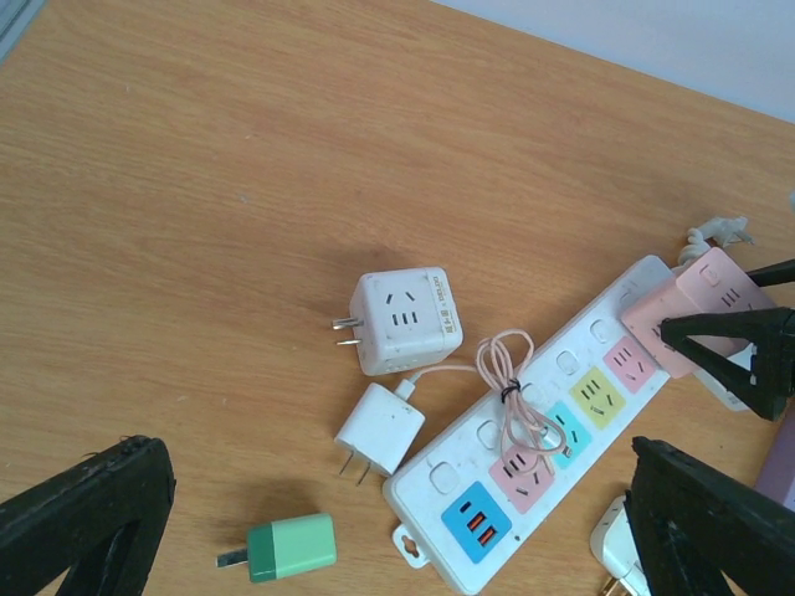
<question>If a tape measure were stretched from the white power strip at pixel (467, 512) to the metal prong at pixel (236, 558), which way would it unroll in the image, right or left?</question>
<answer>left</answer>
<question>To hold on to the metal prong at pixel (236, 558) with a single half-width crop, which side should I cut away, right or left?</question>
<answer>right</answer>
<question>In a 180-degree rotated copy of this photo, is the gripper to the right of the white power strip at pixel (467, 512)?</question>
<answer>yes</answer>
